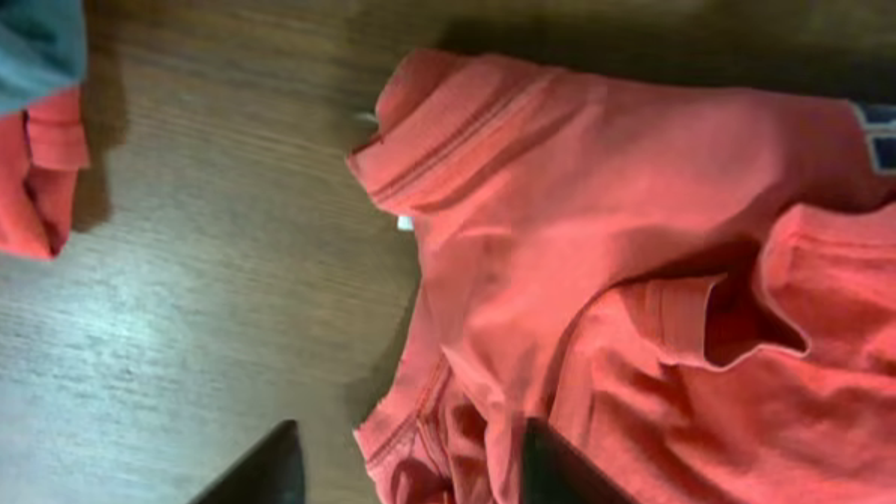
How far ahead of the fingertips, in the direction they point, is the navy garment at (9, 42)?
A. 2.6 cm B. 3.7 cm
A
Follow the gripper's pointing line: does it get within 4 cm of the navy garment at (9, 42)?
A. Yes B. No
B
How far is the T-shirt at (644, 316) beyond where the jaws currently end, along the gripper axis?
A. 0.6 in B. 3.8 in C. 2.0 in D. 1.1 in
C
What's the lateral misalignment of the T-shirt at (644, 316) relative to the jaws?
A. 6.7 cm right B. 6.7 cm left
A
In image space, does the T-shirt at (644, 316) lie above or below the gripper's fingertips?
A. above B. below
A
